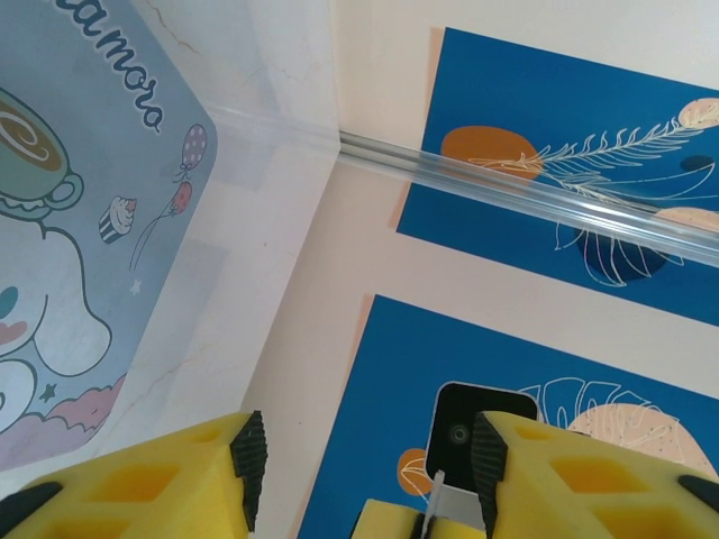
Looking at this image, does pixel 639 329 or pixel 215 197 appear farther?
pixel 639 329

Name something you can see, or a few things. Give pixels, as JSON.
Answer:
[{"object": "key", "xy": [435, 492]}]

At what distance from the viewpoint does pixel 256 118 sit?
385mm

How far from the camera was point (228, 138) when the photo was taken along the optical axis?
34.7 centimetres

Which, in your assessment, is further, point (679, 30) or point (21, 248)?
point (679, 30)

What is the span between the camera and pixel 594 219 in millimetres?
721

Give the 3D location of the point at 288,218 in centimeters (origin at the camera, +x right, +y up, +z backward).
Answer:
(-9.2, 6.2, -56.1)

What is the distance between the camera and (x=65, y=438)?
0.142 m

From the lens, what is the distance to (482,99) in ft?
1.934

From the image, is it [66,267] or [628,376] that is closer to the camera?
[66,267]

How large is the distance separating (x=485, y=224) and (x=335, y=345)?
1.044 feet

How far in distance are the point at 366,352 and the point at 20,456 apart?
55.5 cm

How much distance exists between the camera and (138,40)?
12.1cm

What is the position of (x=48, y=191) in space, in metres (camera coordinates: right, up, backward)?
(-0.076, 0.019, -0.107)

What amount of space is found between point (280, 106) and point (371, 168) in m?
0.353

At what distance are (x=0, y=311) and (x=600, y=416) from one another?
71.6 cm

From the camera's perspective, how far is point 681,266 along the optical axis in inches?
27.90

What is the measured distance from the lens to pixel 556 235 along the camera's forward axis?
727mm
